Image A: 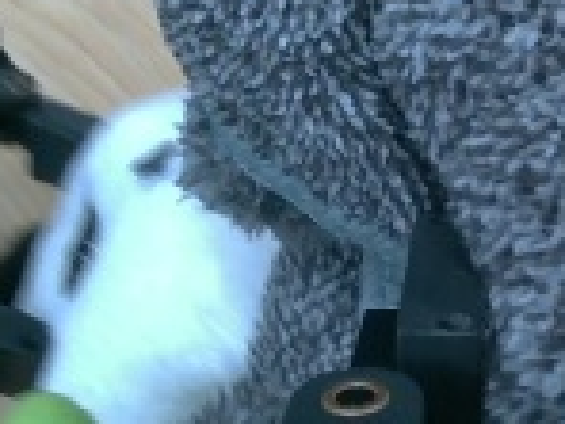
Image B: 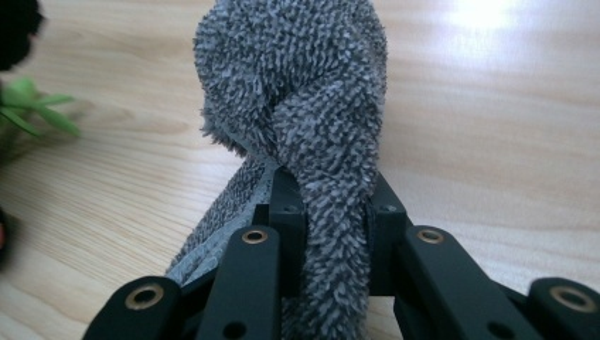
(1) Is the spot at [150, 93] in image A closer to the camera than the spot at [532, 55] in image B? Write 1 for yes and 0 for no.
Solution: 0
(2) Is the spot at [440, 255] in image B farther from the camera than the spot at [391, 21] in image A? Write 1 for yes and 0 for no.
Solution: 0
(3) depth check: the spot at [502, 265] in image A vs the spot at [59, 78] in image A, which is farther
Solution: spot at [59, 78] in image A
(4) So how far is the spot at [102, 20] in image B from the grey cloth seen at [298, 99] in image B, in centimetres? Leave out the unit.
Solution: 27.2
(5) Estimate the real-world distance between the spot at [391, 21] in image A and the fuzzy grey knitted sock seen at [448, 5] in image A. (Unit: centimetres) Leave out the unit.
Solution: 0.7
